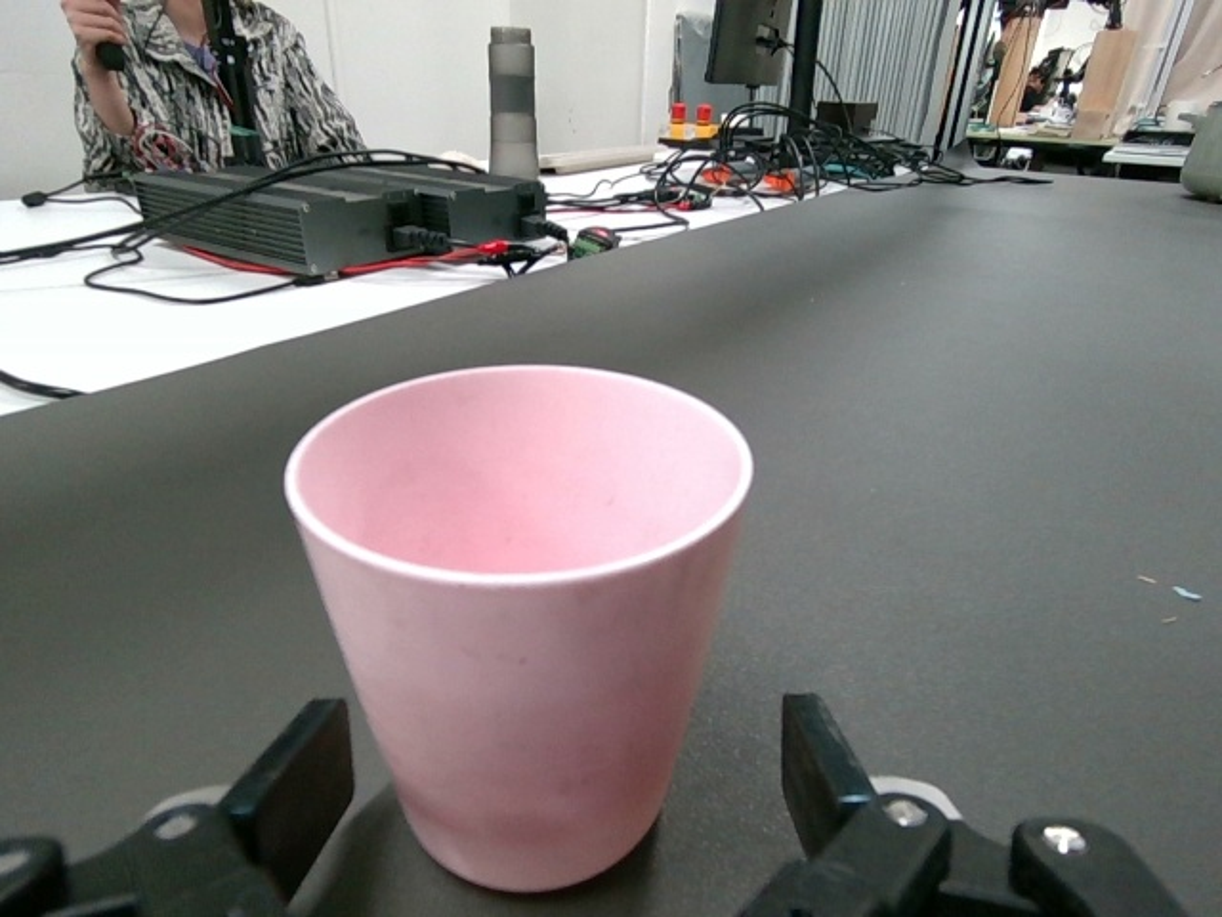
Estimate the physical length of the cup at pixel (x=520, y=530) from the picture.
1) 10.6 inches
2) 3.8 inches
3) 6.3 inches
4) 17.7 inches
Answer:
2
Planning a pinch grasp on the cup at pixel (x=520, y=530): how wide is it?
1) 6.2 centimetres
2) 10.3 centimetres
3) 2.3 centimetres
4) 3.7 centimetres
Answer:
1
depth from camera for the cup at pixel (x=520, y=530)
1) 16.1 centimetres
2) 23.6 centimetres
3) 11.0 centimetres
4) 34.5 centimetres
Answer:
1
